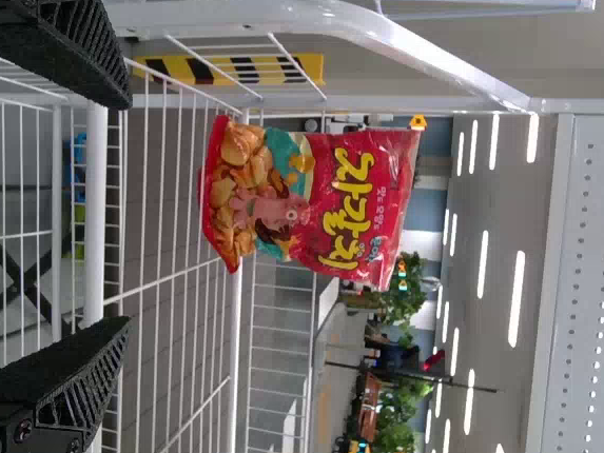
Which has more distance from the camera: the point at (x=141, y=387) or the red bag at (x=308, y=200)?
The point at (x=141, y=387)

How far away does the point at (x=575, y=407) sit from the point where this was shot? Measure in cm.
44.3 cm

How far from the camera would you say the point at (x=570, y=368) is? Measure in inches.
17.3 in

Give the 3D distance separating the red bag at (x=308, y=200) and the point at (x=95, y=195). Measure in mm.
194 mm

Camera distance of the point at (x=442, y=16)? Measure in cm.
126.1 cm

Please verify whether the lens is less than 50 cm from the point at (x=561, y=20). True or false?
False

